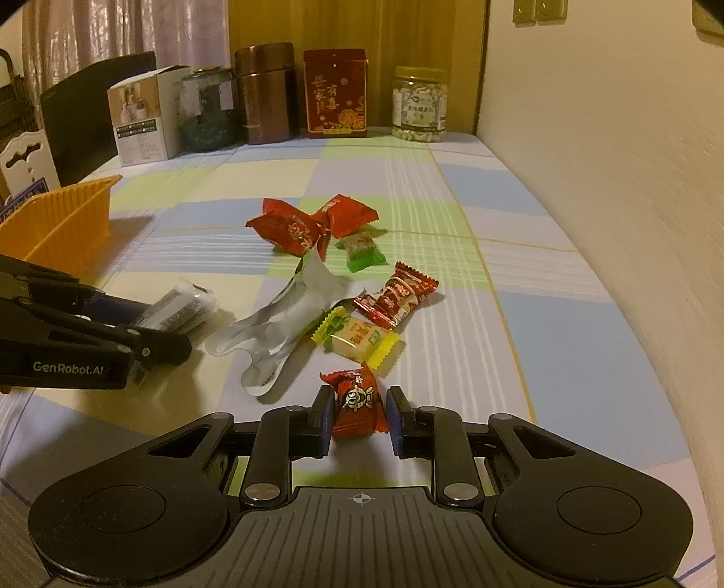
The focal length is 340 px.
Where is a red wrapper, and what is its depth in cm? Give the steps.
Location: (360, 413)
Edges: (347, 371), (361, 435)
Size in pixels = sqrt((361 - 347)**2 + (435 - 371)**2) = 66 px
True size ~ 3.0 cm
Distance from the camera = focal length * true size / size in pixels = 340 * 3.0 / 66 = 15.5 cm
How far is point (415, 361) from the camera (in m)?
0.197
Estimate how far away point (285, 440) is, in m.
0.077
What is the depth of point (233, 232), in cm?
31.4
